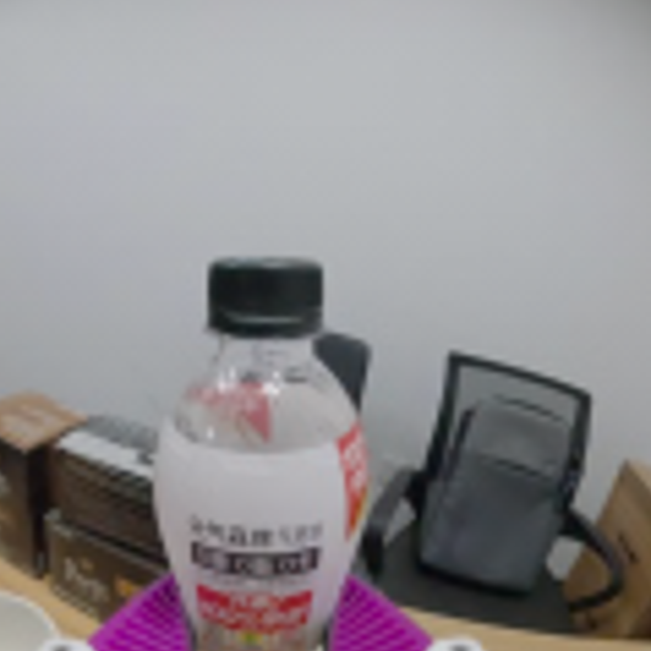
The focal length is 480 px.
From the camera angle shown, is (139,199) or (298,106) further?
(139,199)

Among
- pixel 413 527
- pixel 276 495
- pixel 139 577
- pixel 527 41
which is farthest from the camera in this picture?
pixel 527 41

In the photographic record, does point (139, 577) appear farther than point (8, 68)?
No

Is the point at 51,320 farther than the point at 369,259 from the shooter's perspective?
Yes

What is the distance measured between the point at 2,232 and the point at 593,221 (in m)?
2.238

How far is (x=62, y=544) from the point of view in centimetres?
31.3

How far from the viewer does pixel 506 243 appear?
1403 millimetres

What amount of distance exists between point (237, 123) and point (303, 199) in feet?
1.146

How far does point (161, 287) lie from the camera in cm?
159.3

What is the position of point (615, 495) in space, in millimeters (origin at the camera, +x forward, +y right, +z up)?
(1081, 823, -428)

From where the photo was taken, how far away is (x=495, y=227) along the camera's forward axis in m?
1.402

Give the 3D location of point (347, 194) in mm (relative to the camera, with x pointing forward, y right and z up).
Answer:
(1460, 75, 412)

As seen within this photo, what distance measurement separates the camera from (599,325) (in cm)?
137.9

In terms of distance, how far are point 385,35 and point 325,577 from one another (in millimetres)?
1641

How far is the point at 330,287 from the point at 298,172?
38.2 centimetres

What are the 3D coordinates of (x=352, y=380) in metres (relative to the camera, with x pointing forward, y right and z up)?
(1.270, 0.075, -0.143)

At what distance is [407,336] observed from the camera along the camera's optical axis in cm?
149.0

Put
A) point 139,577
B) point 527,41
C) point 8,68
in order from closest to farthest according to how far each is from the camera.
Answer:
point 139,577 < point 527,41 < point 8,68

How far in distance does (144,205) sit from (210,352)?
57.5 cm

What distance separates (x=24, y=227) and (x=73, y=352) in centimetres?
57.8

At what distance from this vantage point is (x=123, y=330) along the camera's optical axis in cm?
164.0

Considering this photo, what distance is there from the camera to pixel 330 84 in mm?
1415

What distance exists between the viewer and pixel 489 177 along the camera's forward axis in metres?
1.384
